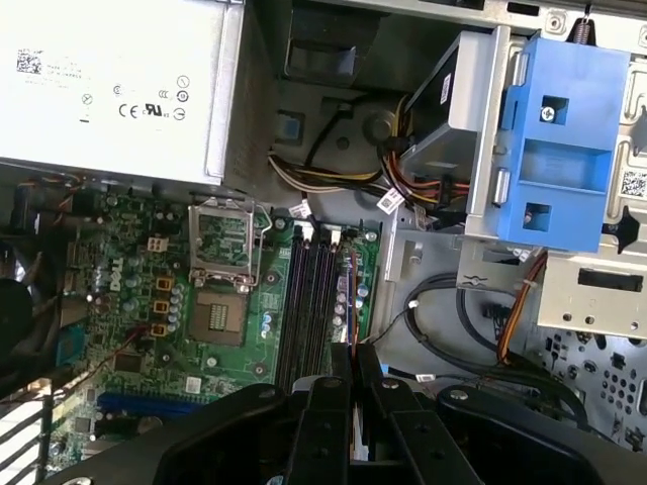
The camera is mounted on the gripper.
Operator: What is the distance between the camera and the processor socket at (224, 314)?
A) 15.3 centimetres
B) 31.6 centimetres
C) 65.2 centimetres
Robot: B)
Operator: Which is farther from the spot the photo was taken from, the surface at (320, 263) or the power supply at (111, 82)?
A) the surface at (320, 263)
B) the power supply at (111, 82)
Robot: A)
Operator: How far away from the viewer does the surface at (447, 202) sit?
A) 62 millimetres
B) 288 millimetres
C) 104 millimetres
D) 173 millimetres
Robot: B)
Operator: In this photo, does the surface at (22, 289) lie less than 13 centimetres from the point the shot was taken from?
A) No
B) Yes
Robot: A)
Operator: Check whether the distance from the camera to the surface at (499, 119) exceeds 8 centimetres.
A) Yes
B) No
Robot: A)
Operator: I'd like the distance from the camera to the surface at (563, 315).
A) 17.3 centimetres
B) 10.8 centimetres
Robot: A)
